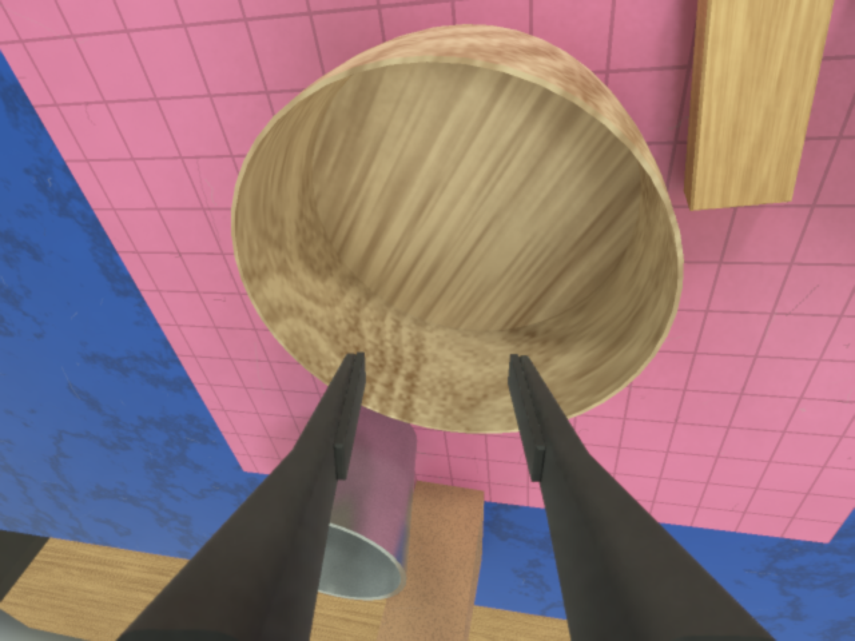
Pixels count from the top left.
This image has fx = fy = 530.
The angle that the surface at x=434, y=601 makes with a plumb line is 0 degrees.
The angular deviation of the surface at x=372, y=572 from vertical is 9 degrees.
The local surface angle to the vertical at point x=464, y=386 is 4 degrees.
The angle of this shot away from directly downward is 43 degrees.
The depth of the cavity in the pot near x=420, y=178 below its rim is 2.2 in.
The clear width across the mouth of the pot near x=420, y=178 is 5.6 in.
